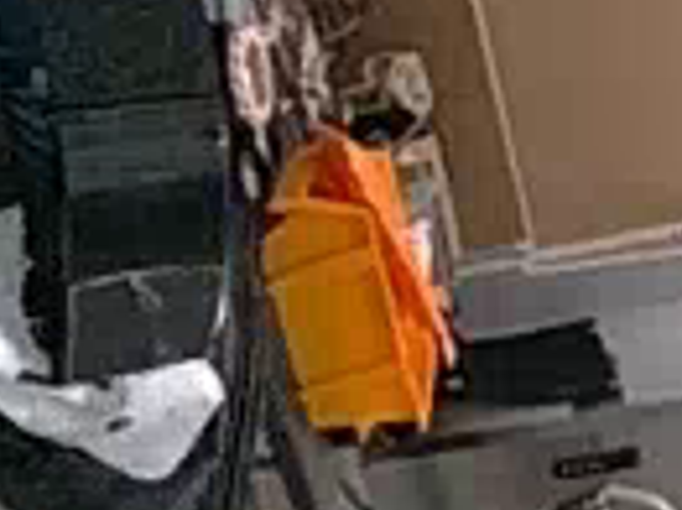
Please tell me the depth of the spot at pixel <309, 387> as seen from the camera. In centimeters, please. 147.4 centimeters.
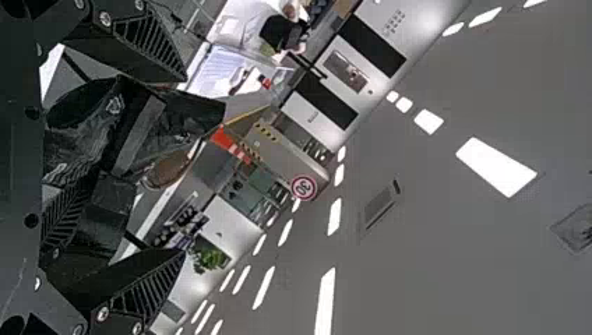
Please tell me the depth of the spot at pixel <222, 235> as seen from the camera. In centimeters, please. 1030.8 centimeters.
